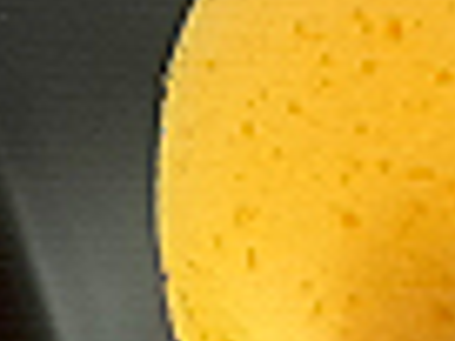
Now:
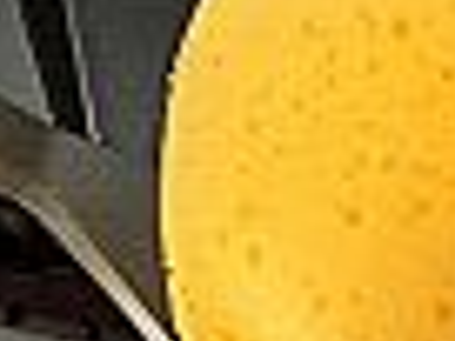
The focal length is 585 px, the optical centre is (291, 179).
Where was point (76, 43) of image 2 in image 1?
out of view
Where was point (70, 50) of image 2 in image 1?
out of view
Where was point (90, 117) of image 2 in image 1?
out of view
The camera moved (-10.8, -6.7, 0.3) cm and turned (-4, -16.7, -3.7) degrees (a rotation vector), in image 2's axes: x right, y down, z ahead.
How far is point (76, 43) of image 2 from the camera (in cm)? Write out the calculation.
Same point in image 1: out of view, so can't triangulate
Estimated depth ~ 40.1 cm
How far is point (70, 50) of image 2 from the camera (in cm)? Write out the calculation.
Same point in image 1: out of view, so can't triangulate
Estimated depth ~ 41.3 cm
